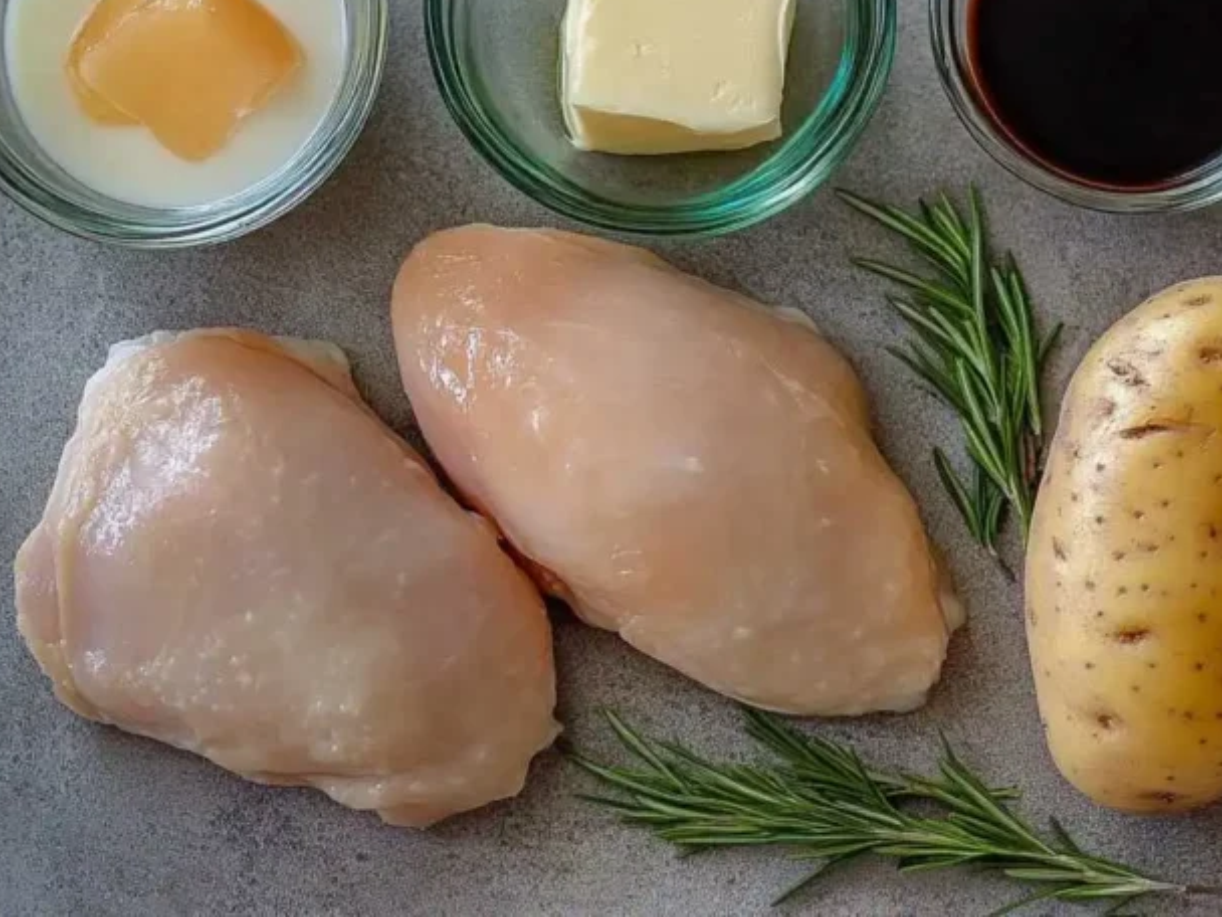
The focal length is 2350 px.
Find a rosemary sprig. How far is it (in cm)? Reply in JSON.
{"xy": [849, 815], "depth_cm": 51.5}
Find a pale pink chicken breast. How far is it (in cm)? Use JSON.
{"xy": [676, 465], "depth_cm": 51.0}
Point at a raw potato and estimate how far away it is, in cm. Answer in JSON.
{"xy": [1200, 541], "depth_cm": 46.8}
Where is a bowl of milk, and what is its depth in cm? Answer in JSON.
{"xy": [155, 17], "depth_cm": 50.5}
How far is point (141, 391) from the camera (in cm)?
51.3
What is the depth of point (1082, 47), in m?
0.51
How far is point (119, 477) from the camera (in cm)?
51.0
